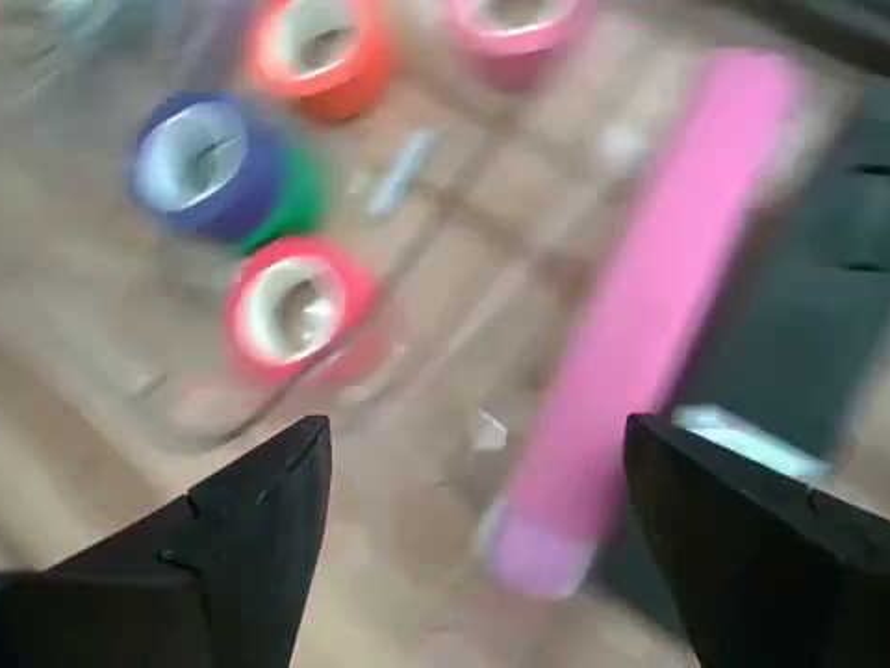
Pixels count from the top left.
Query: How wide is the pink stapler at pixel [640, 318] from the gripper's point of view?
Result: approx. 3.3 cm
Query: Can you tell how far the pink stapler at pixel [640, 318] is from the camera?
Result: approx. 17.5 cm
